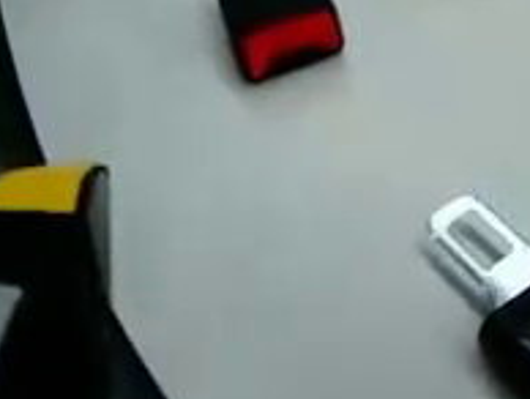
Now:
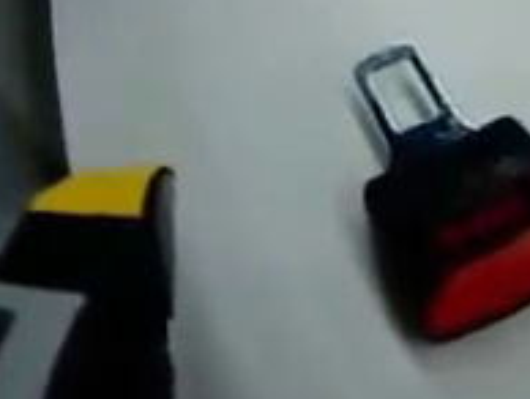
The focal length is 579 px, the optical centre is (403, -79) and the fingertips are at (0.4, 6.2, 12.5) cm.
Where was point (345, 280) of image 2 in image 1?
out of view
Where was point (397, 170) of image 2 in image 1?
[501, 304]
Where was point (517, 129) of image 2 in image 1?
out of view
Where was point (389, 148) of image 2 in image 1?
[482, 289]
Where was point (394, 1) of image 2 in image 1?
[428, 152]
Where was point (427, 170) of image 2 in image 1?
[527, 298]
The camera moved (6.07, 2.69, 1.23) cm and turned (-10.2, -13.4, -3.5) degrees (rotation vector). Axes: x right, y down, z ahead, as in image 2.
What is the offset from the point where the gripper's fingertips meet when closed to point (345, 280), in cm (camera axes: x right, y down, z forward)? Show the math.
In image 1: out of view, so can't triangulate
Estimated depth: about 13.4 cm
Right of the camera: about -1.6 cm
Down from the camera: about 9.7 cm
Offset = (right, down, depth) - fingertips = (-1.6, 9.7, 13.4) - (0.4, 6.2, 12.5) = (-2.0, 3.5, 0.9) cm
Between the fingers? no
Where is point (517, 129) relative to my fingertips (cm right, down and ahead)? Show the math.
In image 1: out of view, so can't triangulate
Estimated depth: about 13.8 cm
Right of the camera: about 2.9 cm
Down from the camera: about 5.3 cm
Offset = (right, down, depth) - fingertips = (2.9, 5.3, 13.8) - (0.4, 6.2, 12.5) = (2.5, -0.9, 1.3) cm
Between the fingers? maybe
